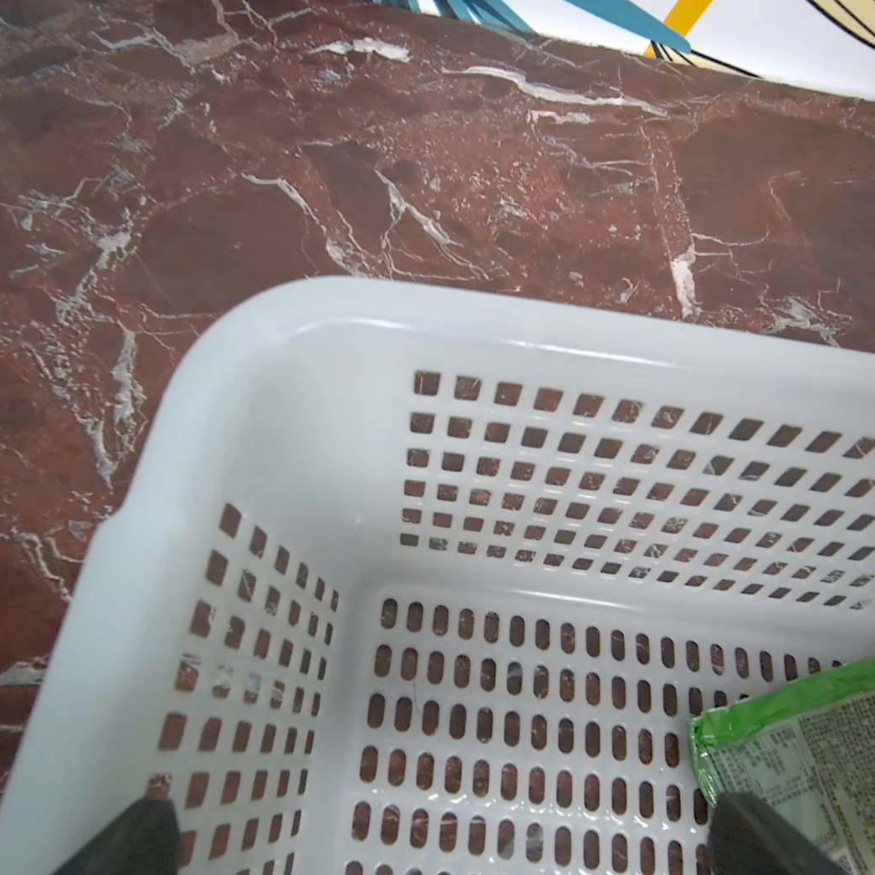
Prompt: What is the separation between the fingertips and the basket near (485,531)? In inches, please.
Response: approx. 4.1 in

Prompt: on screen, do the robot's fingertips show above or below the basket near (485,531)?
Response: below

